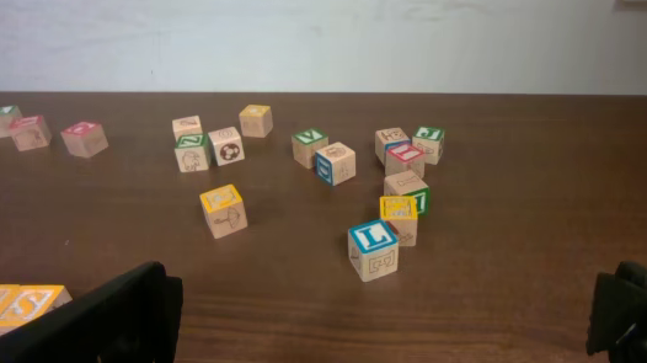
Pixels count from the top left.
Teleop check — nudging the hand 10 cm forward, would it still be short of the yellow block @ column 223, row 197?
Yes

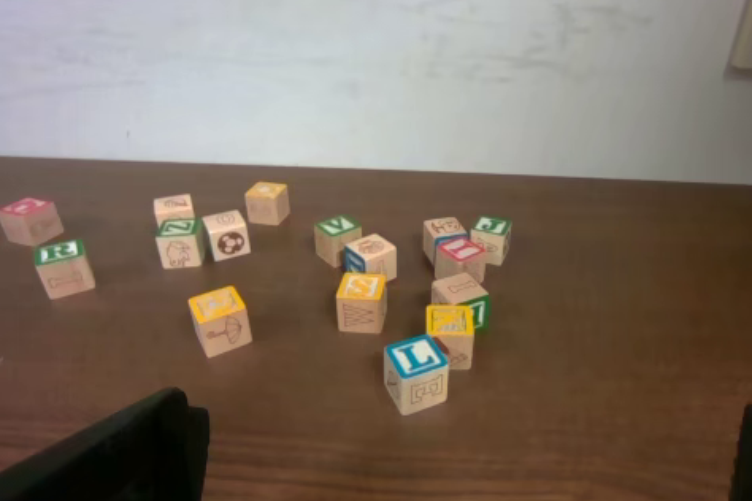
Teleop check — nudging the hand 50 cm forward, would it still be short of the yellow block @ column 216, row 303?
No

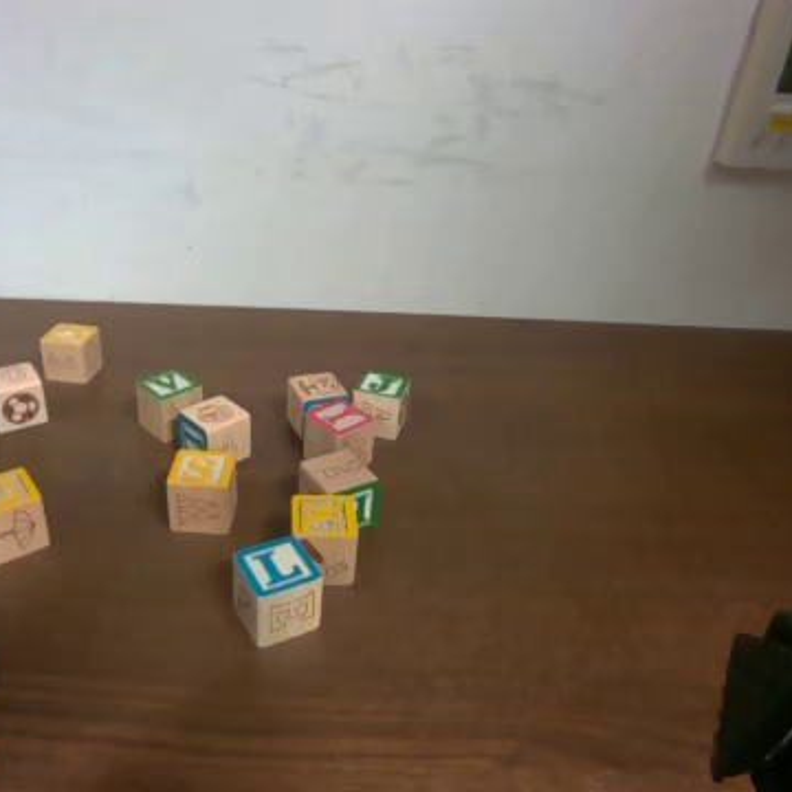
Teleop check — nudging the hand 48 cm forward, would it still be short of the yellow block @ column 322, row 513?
No

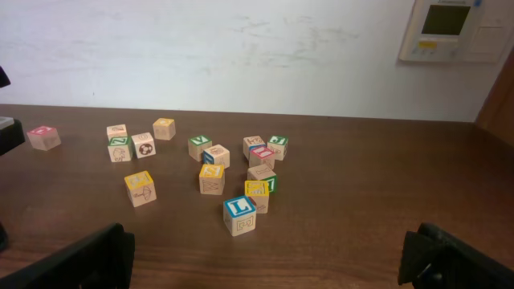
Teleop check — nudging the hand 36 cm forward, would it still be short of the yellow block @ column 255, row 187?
No

